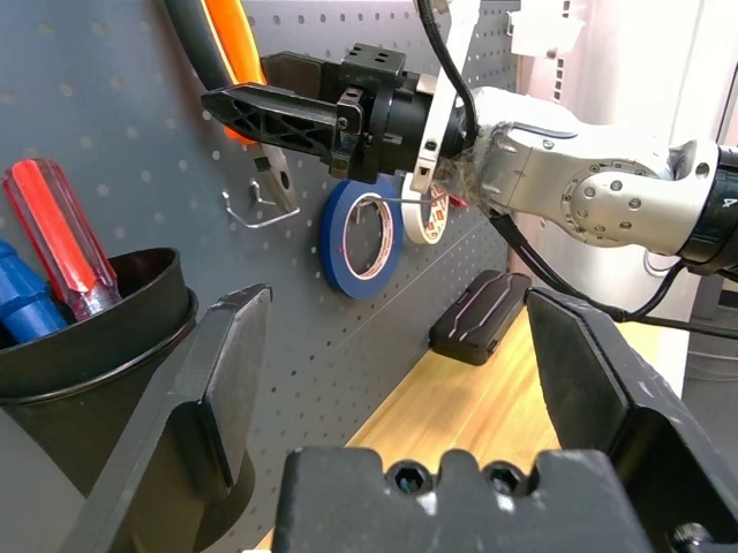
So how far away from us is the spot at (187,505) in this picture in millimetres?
around 83 millimetres
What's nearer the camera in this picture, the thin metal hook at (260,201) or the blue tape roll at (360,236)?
the thin metal hook
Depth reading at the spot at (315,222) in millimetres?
around 378 millimetres
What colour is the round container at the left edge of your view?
Black
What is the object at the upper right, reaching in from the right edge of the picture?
It's a silver and black robot arm with a black gripper on its end.
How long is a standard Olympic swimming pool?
A standard Olympic swimming pool is 50 metres long.
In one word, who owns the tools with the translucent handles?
I can't tell who owns them from a photo.
